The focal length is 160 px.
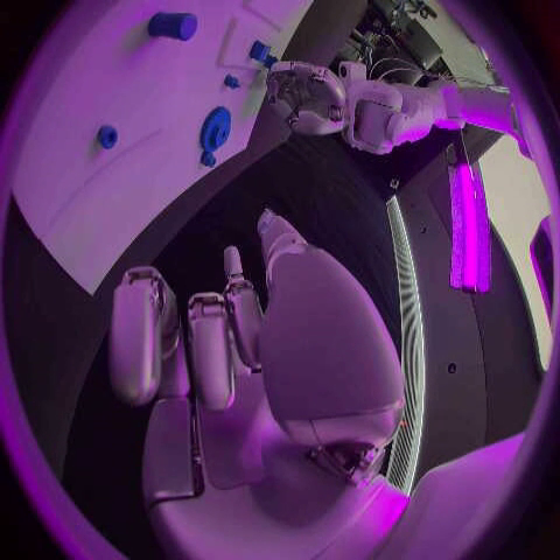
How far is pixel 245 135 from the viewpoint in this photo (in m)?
0.290

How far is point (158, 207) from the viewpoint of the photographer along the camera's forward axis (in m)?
0.181

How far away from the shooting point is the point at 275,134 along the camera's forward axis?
1.536 feet

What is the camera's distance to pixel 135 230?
6.23 inches

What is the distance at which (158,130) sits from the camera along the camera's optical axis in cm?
10.6

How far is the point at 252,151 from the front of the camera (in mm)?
400

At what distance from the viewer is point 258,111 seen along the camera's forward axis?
262 millimetres

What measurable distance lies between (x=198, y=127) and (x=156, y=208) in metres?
0.108

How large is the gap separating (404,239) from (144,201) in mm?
2186

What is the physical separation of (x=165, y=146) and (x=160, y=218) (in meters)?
0.106

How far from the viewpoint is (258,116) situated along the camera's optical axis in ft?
0.930

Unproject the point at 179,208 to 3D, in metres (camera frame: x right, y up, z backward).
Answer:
(-0.176, 0.104, -0.245)

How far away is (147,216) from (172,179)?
0.178 ft

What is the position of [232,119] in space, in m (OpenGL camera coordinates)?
(-0.073, 0.221, -0.212)

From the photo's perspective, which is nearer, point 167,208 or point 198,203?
point 167,208

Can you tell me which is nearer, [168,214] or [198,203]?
[168,214]

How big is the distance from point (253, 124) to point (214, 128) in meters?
0.159

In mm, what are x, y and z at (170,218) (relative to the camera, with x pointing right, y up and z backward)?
(-187, 87, -238)

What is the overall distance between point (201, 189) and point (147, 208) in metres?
0.143

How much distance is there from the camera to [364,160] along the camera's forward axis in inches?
74.85
